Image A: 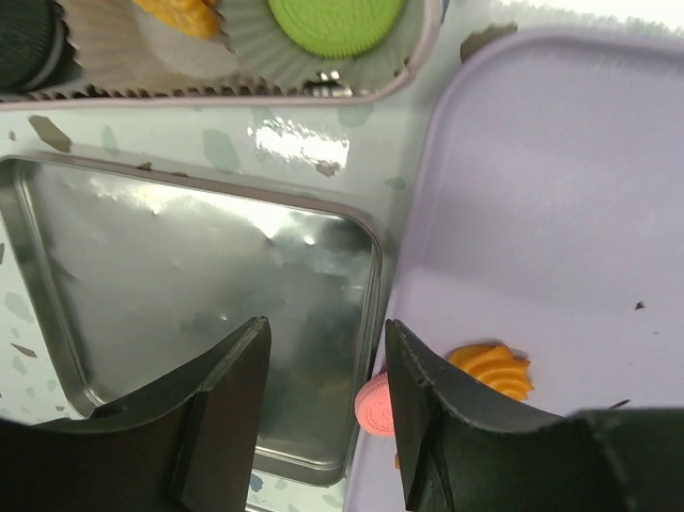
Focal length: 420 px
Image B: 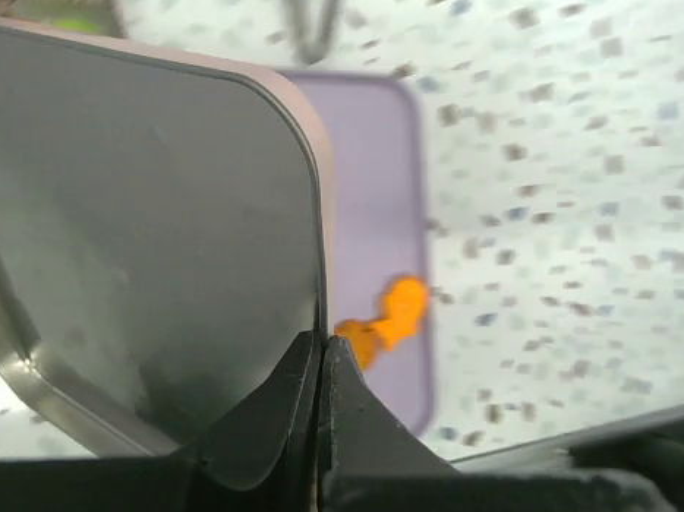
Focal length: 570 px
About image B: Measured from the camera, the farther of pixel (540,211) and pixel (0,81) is pixel (540,211).
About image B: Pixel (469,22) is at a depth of 19.8 in.
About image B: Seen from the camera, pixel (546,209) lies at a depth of 21.4 in.
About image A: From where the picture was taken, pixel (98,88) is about 5.2 in away.
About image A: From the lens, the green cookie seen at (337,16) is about 5.1 in away.
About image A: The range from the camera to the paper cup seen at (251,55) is 4.9 in.
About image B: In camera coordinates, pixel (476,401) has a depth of 20.3 in.
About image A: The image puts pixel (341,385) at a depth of 8.9 in.
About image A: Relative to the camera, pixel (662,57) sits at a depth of 5.0 in.
